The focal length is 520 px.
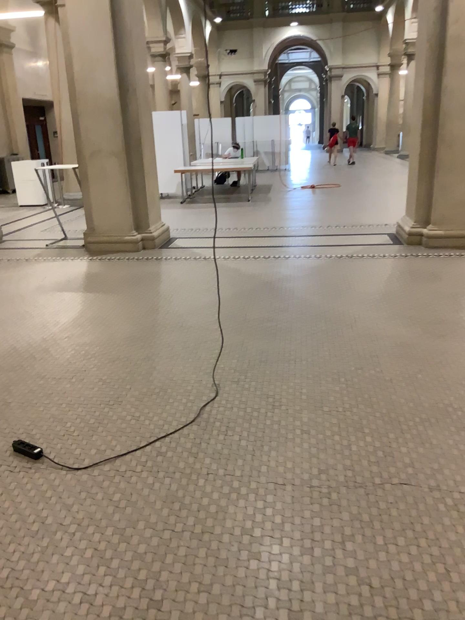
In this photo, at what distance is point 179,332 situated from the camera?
4012 mm

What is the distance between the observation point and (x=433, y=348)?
11.6 ft

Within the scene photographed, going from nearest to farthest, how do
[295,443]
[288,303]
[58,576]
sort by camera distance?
[58,576]
[295,443]
[288,303]

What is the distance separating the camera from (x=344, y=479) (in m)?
2.30

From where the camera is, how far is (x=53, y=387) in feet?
10.6

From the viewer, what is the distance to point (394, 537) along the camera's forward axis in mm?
1969

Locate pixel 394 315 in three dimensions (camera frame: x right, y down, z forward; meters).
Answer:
(1.31, 0.09, 4.17)

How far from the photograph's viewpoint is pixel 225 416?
9.29ft

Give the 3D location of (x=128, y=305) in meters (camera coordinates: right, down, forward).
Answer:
(-0.93, 0.02, 4.68)

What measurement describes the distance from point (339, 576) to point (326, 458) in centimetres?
69

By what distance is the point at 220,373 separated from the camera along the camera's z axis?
333cm

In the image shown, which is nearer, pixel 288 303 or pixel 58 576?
pixel 58 576

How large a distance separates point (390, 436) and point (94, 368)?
6.36 feet

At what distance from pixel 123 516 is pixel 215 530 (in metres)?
0.40

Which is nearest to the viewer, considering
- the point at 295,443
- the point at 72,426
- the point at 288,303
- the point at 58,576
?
the point at 58,576

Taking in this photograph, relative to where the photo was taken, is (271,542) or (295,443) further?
(295,443)

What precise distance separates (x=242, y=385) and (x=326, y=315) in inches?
53.3

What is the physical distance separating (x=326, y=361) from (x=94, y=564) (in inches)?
78.6

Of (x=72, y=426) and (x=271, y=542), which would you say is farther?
(x=72, y=426)

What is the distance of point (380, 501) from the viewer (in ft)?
7.08

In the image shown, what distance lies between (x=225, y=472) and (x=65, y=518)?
0.71 metres

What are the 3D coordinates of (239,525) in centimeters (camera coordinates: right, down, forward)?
(3, 88, 206)

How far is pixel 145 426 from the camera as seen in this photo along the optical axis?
278cm
